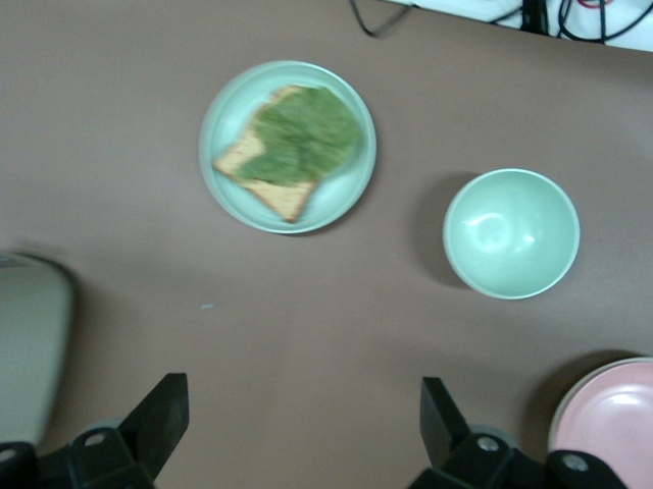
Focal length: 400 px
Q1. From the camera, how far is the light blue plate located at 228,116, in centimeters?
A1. Roughly 46.8 centimeters.

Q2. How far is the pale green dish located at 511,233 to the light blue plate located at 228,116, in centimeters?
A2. Roughly 35.5 centimeters.

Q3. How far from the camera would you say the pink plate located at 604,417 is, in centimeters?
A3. Roughly 43.0 centimeters.

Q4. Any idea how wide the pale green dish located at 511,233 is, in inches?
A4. Roughly 5.5 inches.

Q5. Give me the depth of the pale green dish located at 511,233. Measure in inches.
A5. Roughly 17.5 inches.

